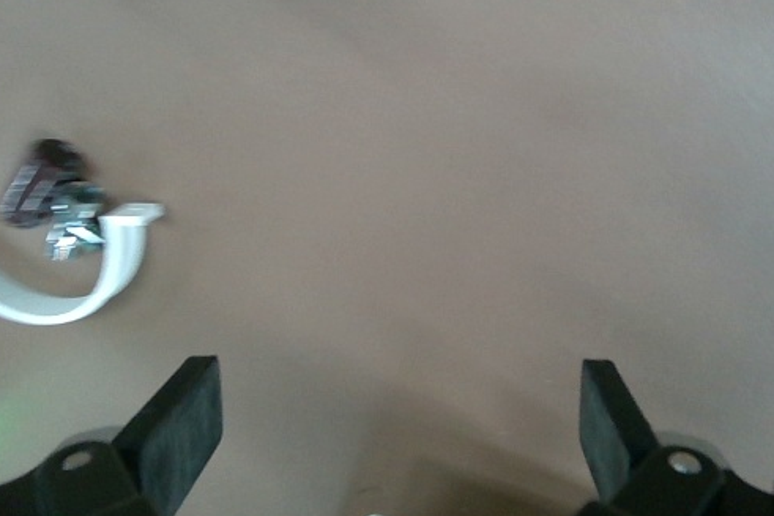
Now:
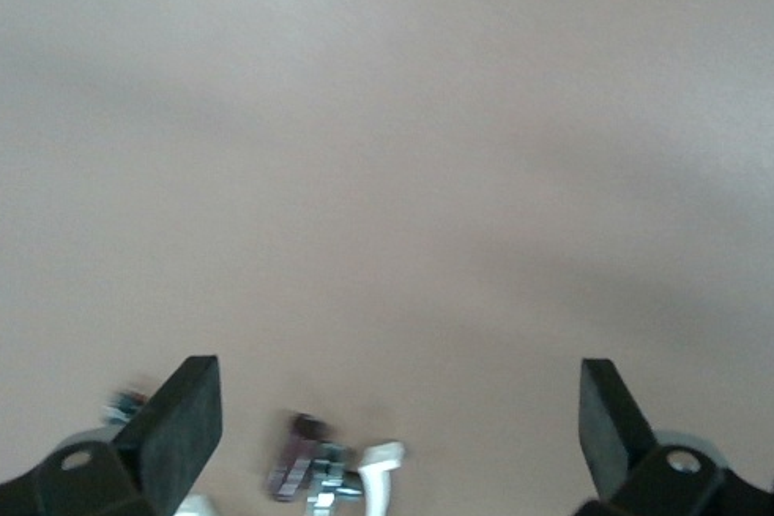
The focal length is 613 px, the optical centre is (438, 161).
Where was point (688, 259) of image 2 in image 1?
[544, 93]
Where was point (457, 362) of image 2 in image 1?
[243, 133]
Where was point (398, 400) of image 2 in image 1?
[168, 156]
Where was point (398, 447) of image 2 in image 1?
[157, 209]
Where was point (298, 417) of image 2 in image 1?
[51, 141]
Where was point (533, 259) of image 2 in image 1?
[356, 34]
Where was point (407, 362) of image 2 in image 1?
[186, 115]
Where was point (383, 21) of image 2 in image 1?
out of view
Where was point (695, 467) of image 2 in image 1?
on the gripper
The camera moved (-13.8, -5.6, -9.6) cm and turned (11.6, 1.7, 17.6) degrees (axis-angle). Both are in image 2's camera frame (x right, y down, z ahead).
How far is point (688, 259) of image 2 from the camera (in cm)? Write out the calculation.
In image 1: (544, 93)
Lens distortion: small
With the camera's turn undone = (544, 93) rotated by (-11.6, -1.7, -17.6) degrees = (519, 190)
Shift in x = 519 - 688 = -169 px
Pixels from centre = 519 - 438 = 81 px
Depth = (focal length * move right - pixels from centre * move ahead) / shift = (613 * (-13.8) - 81 * (-9.6)) / (-169) = (-8459.4 - (-777.6)) / (-169) = -7681.8 / (-169) = 45.5 cm
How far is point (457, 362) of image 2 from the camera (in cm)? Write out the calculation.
In image 1: (243, 133)
Lens distortion: small
With the camera's turn undone = (243, 133) rotated by (-11.6, -1.7, -17.6) degrees = (239, 322)
Shift in x = 239 - 457 = -218 px
Pixels from centre = 239 - 438 = -199 px
Depth = (focal length * move right - pixels from centre * move ahead) / shift = (613 * (-13.8) - (-199) * (-9.6)) / (-218) = (-8459.4 - 1910.4) / (-218) = -10369.8 / (-218) = 47.6 cm
